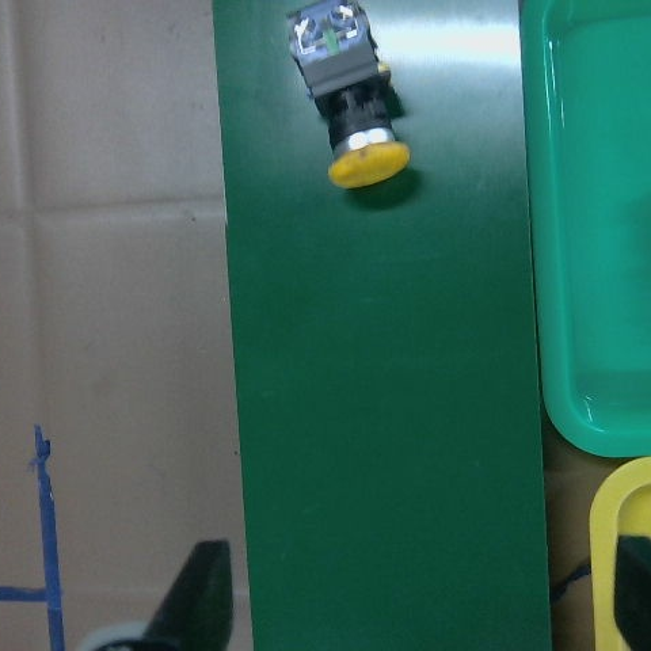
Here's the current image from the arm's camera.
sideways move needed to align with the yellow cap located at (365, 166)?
Left 1.6 cm.

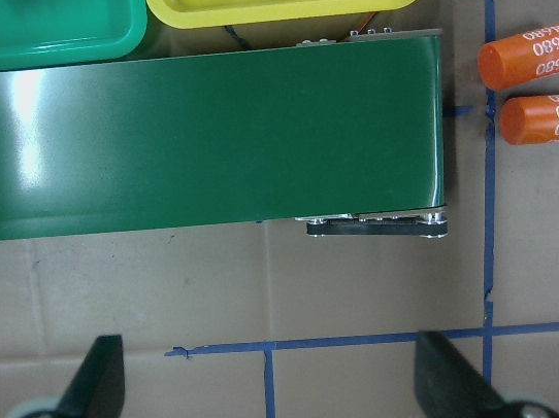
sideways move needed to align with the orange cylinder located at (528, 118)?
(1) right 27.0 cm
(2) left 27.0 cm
1

